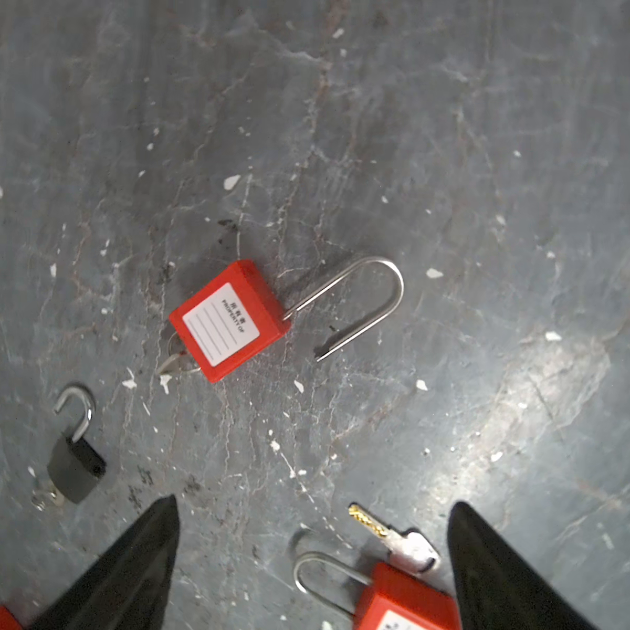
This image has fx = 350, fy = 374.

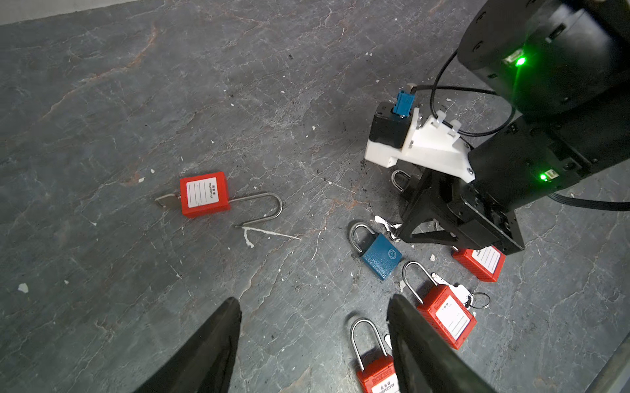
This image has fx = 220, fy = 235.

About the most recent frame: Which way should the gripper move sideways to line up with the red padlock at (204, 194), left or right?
left
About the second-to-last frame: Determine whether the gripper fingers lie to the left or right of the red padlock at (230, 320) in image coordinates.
right
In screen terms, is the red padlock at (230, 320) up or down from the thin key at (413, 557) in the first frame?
up
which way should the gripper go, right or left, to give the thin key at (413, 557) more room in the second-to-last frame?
left
